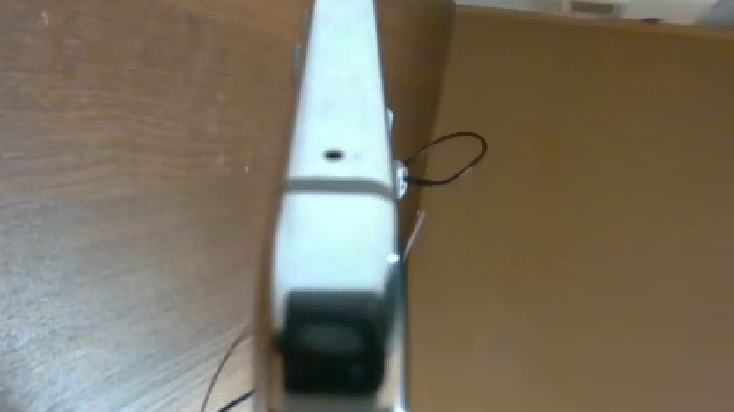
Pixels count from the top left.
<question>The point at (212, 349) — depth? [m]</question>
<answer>0.450 m</answer>
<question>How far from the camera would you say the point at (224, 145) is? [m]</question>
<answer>0.406 m</answer>
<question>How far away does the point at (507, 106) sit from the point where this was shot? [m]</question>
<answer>0.997 m</answer>
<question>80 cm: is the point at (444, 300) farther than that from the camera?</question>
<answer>Yes</answer>
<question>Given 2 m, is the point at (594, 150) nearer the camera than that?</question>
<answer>Yes</answer>
